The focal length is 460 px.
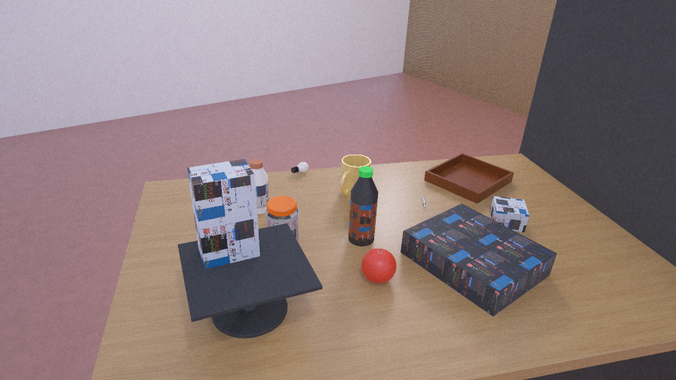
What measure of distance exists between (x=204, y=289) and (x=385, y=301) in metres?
0.337

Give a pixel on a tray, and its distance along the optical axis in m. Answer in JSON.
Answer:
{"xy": [468, 177], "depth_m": 1.320}

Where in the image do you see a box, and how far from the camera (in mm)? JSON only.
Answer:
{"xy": [225, 212], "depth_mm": 731}

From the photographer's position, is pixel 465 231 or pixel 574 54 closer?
pixel 465 231

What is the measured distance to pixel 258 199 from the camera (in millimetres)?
1098

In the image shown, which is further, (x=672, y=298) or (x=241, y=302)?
(x=672, y=298)

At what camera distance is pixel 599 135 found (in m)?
1.165

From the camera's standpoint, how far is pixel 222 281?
2.431ft

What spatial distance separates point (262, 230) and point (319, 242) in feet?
0.620

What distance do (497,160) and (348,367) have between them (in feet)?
3.055

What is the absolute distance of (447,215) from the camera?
40.63 inches

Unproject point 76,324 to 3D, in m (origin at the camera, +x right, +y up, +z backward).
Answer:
(-1.044, -0.538, -1.826)

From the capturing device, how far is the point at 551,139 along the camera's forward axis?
1.340 m

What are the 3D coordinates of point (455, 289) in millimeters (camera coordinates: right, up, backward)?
(230, -195, -898)

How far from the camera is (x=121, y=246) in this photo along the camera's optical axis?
227.6 centimetres

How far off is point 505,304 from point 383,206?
16.15 inches

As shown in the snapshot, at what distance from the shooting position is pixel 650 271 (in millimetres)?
974

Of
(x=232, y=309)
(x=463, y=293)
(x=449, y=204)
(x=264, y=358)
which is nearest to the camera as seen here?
(x=232, y=309)

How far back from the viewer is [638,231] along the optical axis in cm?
107.4
